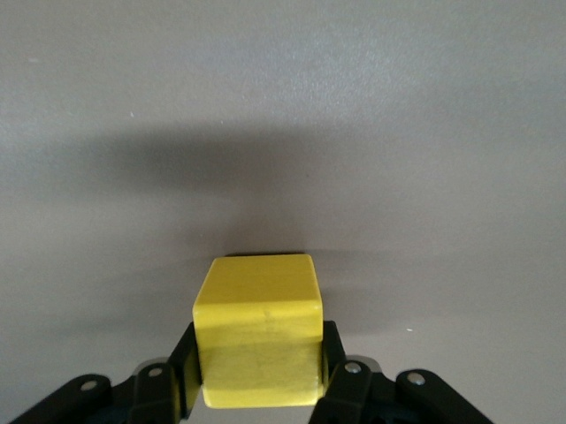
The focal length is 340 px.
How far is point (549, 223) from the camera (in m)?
0.188
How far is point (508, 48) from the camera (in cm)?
16.4
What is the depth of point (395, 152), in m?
0.176
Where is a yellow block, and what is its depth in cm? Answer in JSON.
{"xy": [258, 305], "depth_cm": 13.5}
